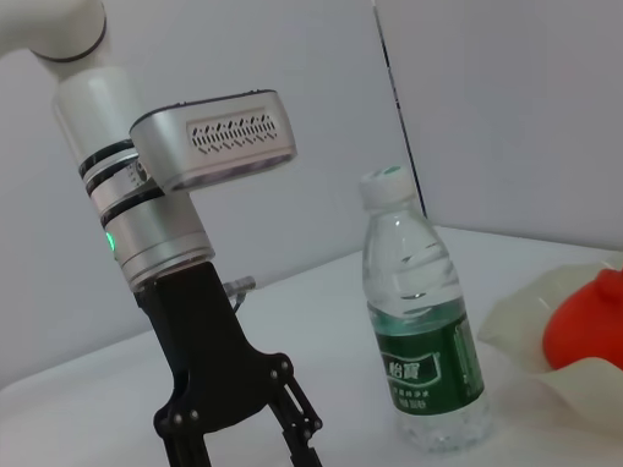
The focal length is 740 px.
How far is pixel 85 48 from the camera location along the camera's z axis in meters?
0.446

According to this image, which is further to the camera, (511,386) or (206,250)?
(511,386)

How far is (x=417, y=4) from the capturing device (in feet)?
2.954

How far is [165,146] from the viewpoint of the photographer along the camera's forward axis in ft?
1.251

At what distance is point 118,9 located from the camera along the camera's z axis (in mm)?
862

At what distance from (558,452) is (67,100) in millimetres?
356

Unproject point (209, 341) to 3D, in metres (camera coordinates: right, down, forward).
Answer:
(-0.057, 0.061, 0.415)

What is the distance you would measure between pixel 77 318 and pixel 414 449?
53.7 centimetres

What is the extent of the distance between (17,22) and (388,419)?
35.5 centimetres

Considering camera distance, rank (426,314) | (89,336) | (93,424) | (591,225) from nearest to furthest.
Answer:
1. (426,314)
2. (93,424)
3. (591,225)
4. (89,336)

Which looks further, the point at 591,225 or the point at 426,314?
the point at 591,225

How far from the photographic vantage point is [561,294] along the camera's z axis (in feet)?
1.807

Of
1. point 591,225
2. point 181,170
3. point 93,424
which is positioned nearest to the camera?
point 181,170

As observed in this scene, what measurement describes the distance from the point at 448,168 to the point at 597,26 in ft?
1.025

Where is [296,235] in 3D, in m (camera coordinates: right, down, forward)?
(-0.020, 0.002, 0.986)

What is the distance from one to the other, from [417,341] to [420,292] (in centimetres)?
3.0

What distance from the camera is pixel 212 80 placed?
914mm

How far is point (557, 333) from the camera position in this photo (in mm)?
498

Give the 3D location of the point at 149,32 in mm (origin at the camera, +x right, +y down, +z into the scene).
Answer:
(-193, -241, 878)

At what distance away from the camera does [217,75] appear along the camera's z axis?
3.003 ft

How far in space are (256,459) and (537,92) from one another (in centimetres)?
48.4

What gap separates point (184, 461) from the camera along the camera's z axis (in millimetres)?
401

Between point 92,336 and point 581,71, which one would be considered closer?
point 581,71
